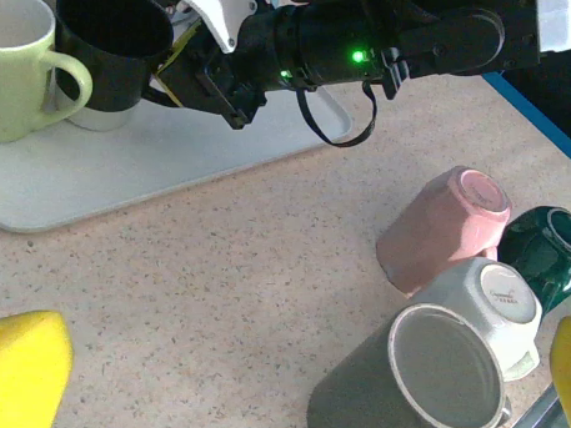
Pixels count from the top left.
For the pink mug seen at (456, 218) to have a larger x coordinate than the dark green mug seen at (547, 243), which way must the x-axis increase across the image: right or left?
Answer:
left
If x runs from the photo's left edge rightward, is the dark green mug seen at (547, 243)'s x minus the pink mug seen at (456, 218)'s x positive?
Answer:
yes
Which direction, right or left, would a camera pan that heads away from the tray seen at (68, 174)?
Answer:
right
